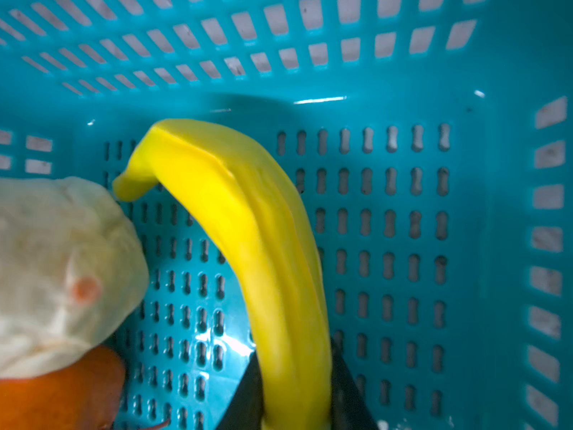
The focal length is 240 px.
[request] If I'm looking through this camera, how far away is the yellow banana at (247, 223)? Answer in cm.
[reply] 5.9
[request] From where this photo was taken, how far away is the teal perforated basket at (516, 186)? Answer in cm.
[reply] 7.4
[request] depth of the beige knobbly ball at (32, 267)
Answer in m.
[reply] 0.079
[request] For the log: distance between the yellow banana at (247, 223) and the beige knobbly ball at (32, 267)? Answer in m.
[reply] 0.074
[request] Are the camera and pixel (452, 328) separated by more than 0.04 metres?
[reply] Yes
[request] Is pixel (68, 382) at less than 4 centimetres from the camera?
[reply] No
